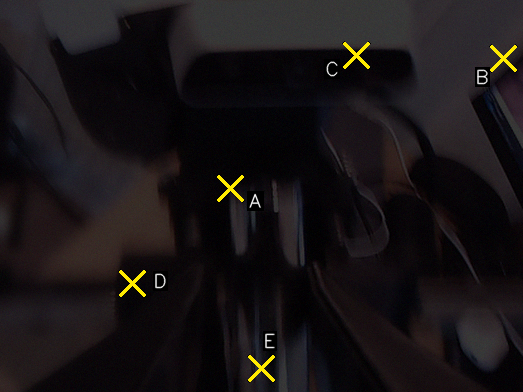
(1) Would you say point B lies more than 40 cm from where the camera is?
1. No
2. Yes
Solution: 2
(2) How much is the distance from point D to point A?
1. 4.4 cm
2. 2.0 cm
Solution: 1
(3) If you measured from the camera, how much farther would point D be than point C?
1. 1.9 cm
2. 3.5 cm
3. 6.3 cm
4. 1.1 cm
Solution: 2
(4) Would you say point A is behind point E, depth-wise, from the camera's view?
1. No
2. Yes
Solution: 2
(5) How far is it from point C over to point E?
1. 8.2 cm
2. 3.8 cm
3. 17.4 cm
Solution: 1
